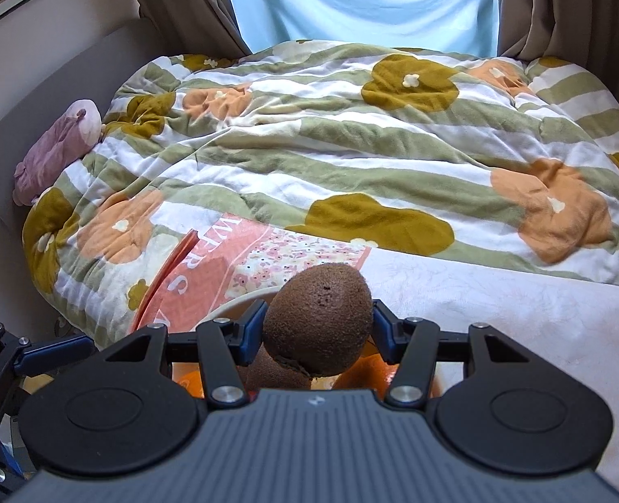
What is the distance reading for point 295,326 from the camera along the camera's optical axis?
11.3 centimetres

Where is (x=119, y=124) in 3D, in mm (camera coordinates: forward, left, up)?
(784, 622, 404)

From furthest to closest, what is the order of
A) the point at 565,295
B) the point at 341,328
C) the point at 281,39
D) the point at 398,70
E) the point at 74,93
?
the point at 281,39
the point at 74,93
the point at 398,70
the point at 565,295
the point at 341,328

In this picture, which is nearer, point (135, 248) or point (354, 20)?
point (135, 248)

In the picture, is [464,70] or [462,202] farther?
[464,70]

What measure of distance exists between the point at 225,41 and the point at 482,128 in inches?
45.67

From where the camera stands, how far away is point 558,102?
584 mm

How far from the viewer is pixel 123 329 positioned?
517 mm

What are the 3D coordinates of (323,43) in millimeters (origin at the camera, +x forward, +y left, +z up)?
(868, -47, 712)

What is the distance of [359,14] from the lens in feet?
3.189

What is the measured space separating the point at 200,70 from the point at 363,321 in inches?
50.82

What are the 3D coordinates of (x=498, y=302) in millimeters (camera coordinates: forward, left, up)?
(207, -151, -43)

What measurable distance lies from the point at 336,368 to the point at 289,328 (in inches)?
0.97

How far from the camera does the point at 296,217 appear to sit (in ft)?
1.808

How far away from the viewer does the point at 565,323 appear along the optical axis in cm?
17.7

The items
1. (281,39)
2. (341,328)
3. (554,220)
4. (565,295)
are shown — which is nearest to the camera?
(341,328)

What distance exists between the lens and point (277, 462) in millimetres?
42

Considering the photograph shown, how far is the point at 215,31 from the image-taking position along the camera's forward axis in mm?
1047

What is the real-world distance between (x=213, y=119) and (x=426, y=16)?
3.115ft

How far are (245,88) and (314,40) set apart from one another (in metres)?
0.345

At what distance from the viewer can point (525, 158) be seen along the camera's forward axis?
0.494 metres

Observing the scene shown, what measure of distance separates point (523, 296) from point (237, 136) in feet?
2.299
